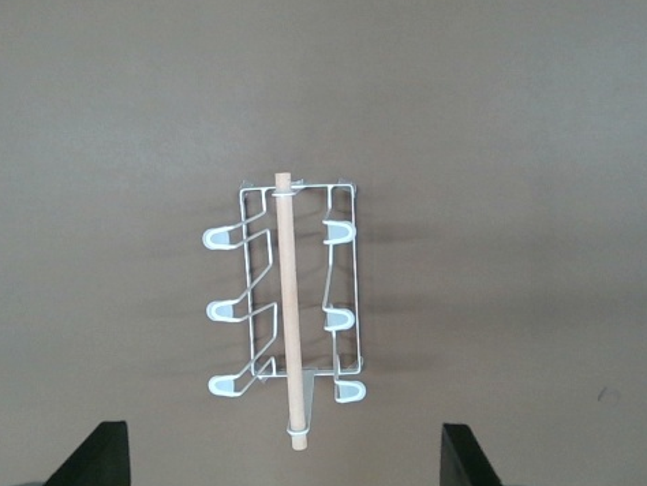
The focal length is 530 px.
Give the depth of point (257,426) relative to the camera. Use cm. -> 66.1 centimetres
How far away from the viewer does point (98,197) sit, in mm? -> 632 millimetres
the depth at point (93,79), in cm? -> 61.6 centimetres
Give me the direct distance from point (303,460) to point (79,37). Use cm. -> 57.8 centimetres
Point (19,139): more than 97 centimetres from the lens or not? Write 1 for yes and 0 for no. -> 0
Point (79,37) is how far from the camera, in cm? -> 61.1 centimetres
